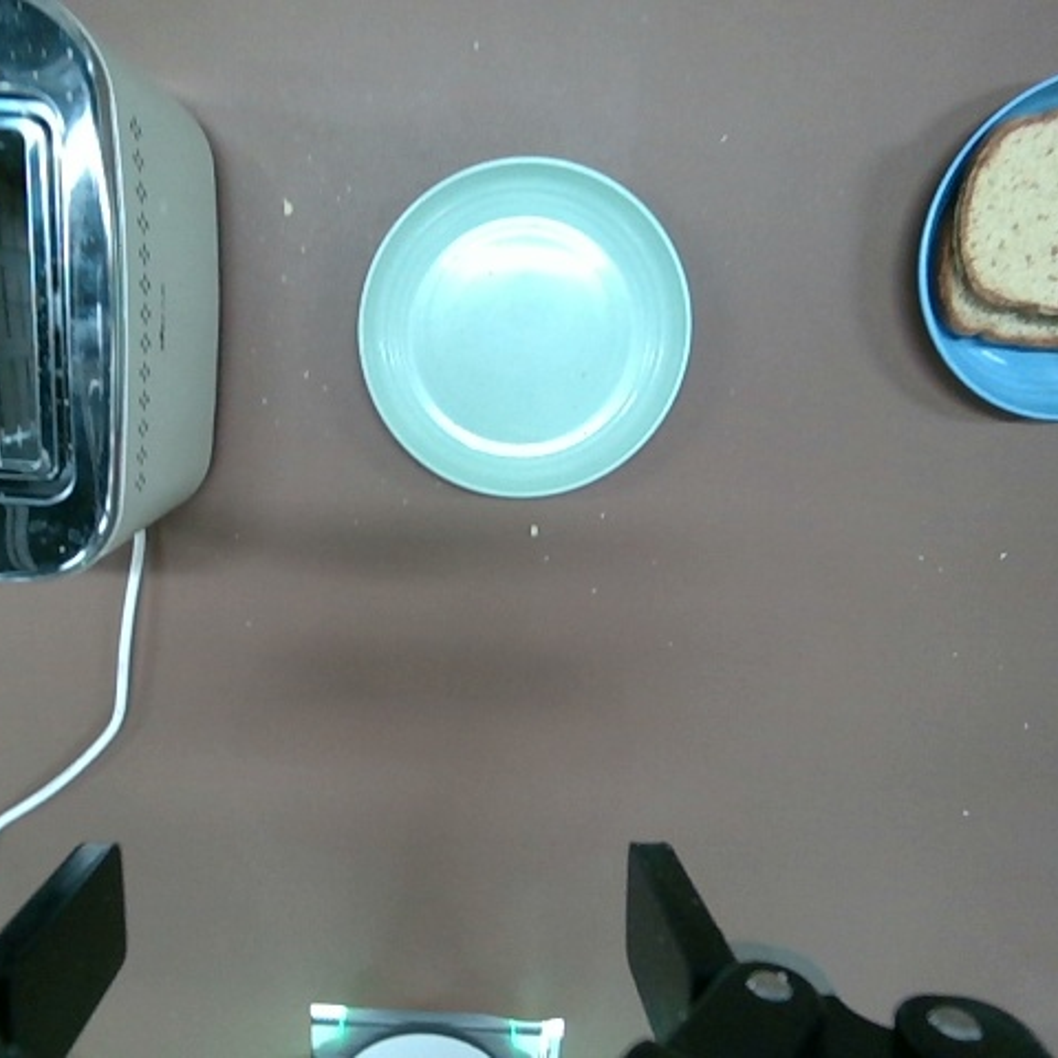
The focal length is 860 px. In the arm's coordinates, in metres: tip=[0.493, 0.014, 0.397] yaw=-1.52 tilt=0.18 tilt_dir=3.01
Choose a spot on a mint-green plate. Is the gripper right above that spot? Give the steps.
Mint-green plate: at (525, 298)
Going straight down, the gripper lands at: (435, 473)
Gap right in the image: about 0.056 m
Gap up in the image: about 0.104 m
Image right, in the arm's axes = (cos(yaw), sin(yaw)) = (cos(-1.52), sin(-1.52)) = (0.051, -0.999)
Image up, in the arm's axes = (-sin(yaw), cos(yaw)) = (0.999, 0.051)
Move = gap right * image right + gap up * image up = 0.056 * (0.051, -0.999) + 0.104 * (0.999, 0.051) = (0.107, -0.051) m
New position = tip + move = (0.493, 0.014) + (0.107, -0.051) = (0.600, -0.037) m
Distance to move = sqrt(0.107^2 + (-0.051)^2) = 0.119 m
Lined up (within 0.02 m)? 0.119 >= 0.02, so no
